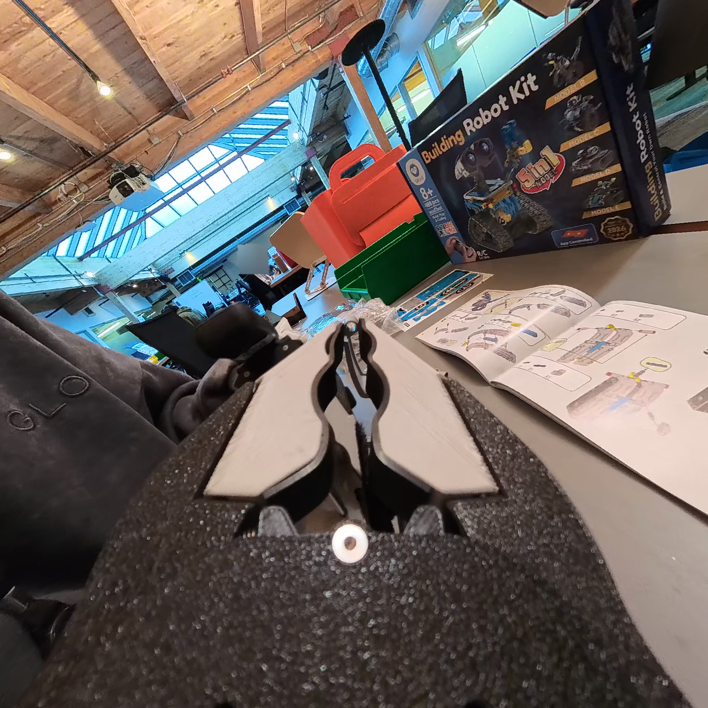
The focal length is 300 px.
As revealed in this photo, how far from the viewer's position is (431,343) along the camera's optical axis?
0.39 meters

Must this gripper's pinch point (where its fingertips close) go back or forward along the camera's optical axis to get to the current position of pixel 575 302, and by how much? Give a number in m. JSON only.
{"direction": "forward", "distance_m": 0.132}

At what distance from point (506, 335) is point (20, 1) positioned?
13.814 feet

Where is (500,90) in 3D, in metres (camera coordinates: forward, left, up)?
(0.338, -0.166, 0.300)

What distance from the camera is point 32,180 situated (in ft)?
12.74

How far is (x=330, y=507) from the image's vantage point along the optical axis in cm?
25.5

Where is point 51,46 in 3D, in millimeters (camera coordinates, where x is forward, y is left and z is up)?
(2663, 2709, 2759)

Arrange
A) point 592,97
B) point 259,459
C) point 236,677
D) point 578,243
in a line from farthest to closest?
point 578,243 > point 592,97 > point 259,459 > point 236,677

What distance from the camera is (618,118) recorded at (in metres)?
0.28

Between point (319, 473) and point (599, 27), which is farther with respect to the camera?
point (599, 27)

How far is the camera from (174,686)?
0.04 metres

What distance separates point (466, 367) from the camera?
1.052 feet

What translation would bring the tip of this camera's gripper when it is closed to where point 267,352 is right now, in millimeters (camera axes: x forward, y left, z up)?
(133, 82, -14)

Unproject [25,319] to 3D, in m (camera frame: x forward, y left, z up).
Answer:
(0.342, 0.378, 0.039)

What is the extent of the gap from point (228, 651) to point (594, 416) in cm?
22.8

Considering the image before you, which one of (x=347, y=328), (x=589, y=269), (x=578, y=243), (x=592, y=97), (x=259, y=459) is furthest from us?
(x=578, y=243)

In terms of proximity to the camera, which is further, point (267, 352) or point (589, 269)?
point (589, 269)

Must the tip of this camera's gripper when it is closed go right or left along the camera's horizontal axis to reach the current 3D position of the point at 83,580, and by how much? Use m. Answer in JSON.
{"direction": "left", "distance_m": 0.247}

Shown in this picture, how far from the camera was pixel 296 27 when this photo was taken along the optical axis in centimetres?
379.4

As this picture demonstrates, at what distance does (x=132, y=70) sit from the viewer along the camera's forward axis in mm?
3366

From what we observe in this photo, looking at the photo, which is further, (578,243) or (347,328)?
(578,243)

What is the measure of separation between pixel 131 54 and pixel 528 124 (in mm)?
4832

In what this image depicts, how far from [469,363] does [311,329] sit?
0.54 meters

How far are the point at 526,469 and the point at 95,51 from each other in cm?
489.6

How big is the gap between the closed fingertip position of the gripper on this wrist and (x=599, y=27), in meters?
0.35

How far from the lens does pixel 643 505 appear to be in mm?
150

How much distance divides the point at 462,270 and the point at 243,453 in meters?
0.57
